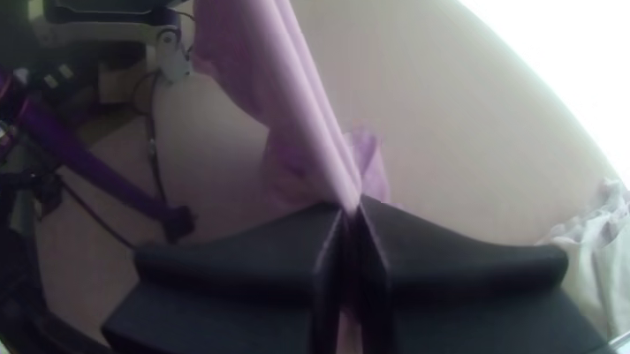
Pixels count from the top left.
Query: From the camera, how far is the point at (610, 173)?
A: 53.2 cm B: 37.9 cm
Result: B: 37.9 cm
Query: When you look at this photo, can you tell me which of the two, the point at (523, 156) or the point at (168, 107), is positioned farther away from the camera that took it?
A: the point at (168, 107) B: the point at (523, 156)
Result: A: the point at (168, 107)
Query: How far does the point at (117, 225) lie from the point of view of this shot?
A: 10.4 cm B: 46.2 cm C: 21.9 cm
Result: B: 46.2 cm
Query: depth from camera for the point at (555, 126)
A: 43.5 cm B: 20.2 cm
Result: A: 43.5 cm
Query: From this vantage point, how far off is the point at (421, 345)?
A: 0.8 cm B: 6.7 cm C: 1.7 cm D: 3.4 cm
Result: D: 3.4 cm
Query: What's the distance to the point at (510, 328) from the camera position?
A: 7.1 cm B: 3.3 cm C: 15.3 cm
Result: B: 3.3 cm
